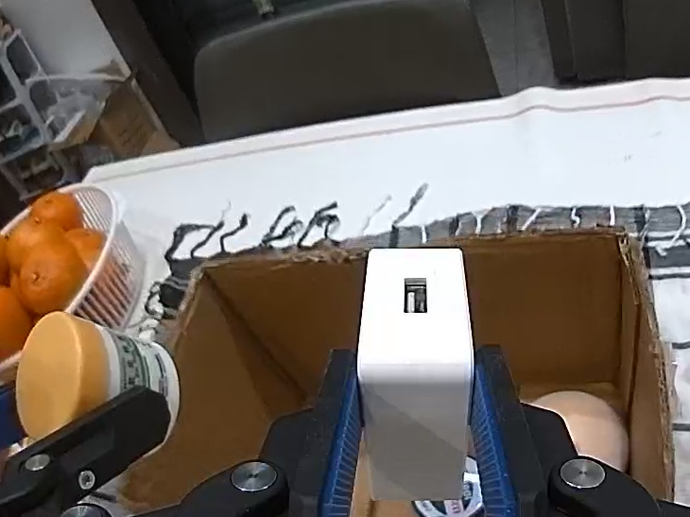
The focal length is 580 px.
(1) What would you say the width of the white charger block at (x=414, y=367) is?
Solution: Somewhere near 0.9 in.
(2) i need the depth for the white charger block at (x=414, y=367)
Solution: Maybe 4.1 in.
